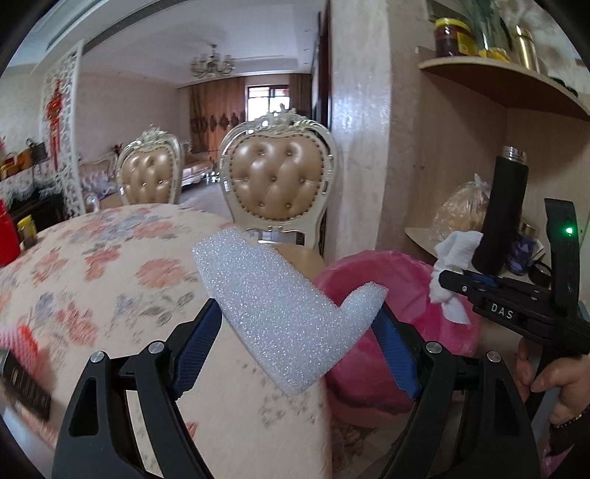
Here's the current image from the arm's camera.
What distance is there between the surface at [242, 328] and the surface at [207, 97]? 602.2 centimeters
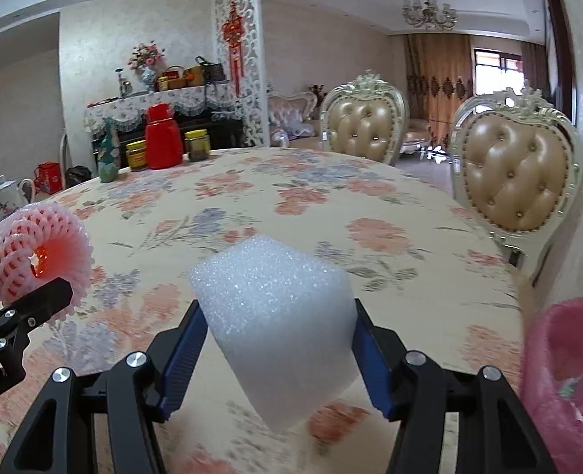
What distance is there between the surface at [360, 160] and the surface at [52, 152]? 310.5 centimeters
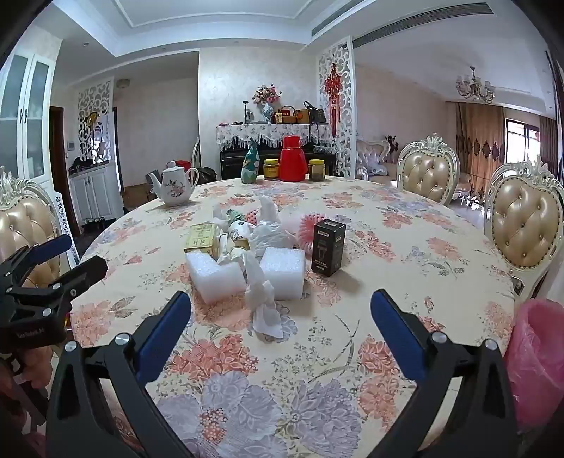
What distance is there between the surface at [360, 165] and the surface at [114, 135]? 436.9 centimeters
